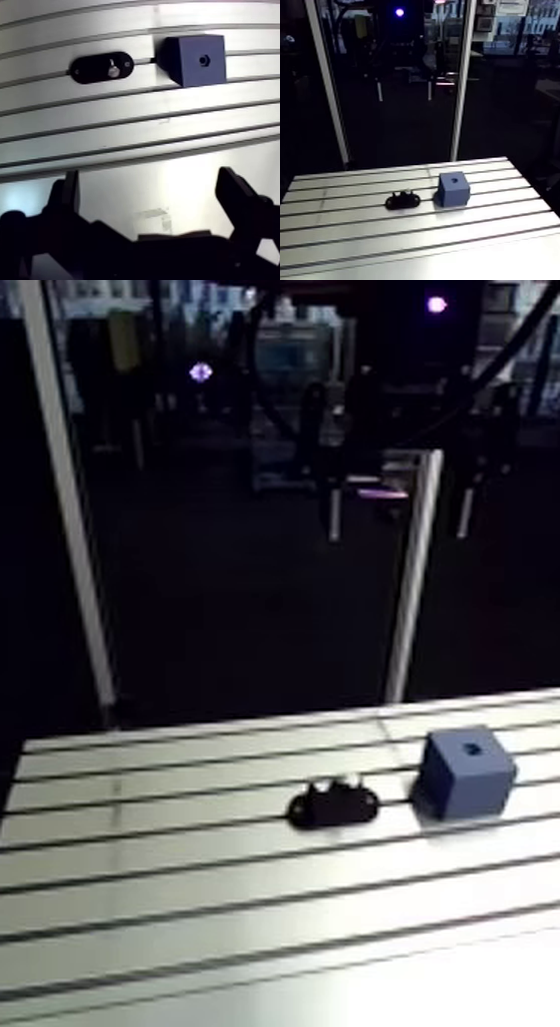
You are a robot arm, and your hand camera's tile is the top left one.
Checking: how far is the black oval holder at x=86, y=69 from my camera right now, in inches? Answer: Estimated at 17.7 inches.
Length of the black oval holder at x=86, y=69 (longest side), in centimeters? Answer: Around 11.0 centimeters long.
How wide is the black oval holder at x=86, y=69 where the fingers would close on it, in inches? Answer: 1.8 inches
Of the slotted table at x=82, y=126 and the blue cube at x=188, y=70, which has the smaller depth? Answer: The blue cube is closer to the camera.
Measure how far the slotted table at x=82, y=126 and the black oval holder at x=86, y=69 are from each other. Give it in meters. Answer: About 0.107 meters apart.
